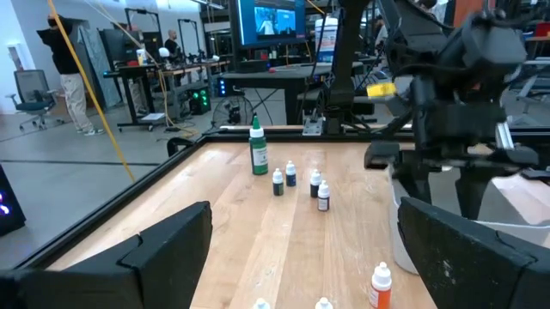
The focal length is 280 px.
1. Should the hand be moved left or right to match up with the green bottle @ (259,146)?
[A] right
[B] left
[B]
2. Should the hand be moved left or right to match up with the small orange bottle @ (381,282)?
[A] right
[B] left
[A]
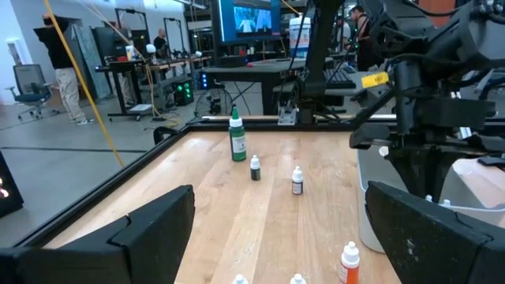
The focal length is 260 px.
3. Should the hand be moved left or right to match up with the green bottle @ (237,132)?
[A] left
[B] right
[A]
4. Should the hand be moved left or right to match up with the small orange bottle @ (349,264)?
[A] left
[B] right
[B]
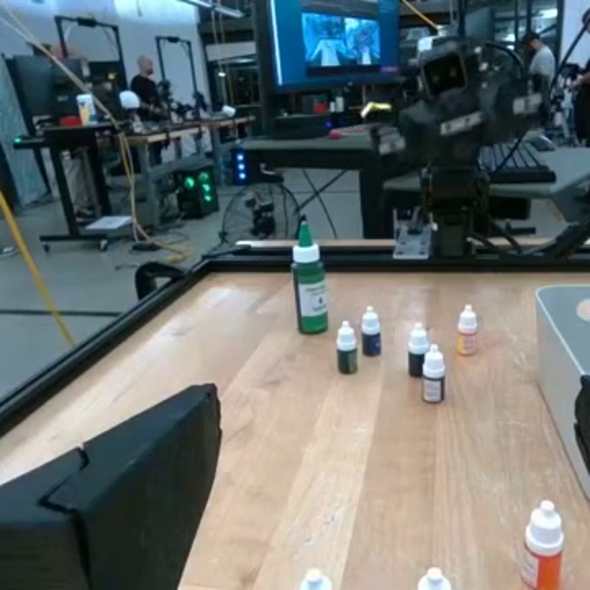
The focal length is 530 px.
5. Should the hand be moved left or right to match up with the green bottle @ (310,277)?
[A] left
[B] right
[A]
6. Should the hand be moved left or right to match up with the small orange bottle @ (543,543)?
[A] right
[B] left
[A]
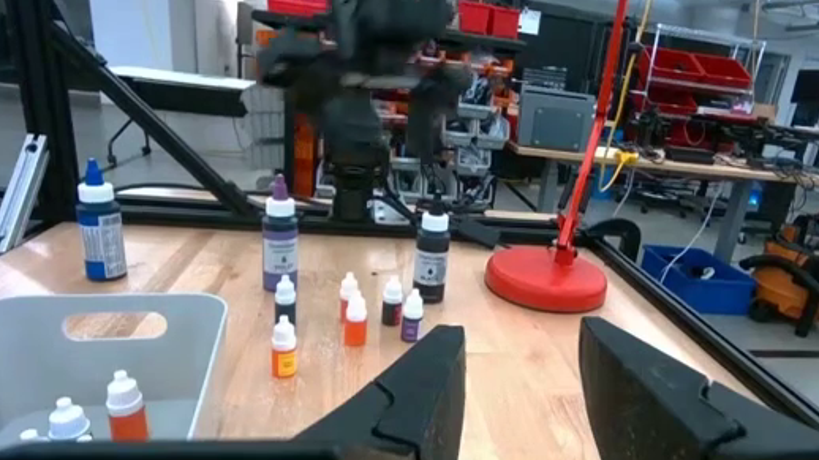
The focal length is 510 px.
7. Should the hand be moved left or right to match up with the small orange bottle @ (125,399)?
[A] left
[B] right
[A]
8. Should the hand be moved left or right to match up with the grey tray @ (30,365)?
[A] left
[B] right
[A]
